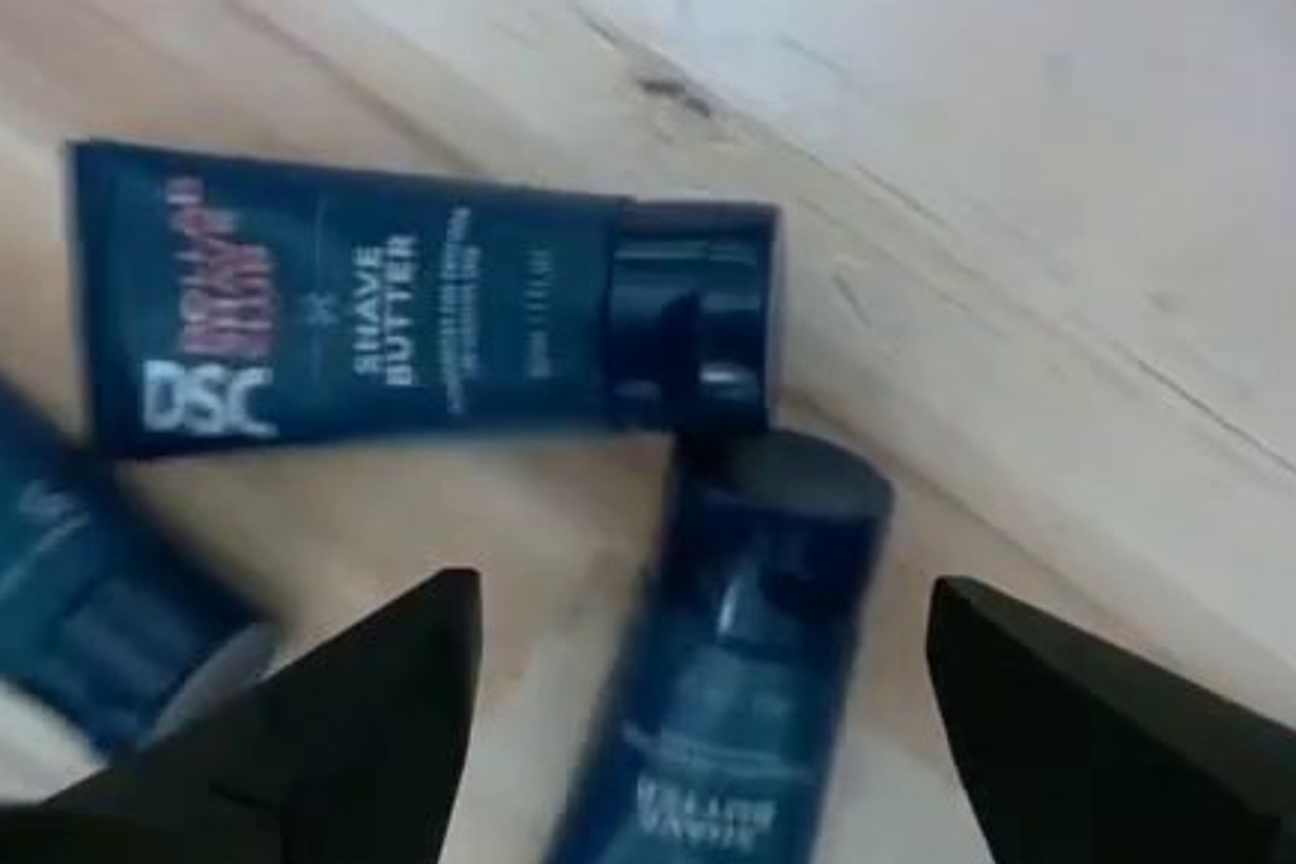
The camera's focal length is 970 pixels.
Seen from the camera, the dark navy tube at (x=326, y=305) lies at a depth of 12.3 cm.
For the dark navy tube at (x=326, y=305), the width is 3.2 cm.
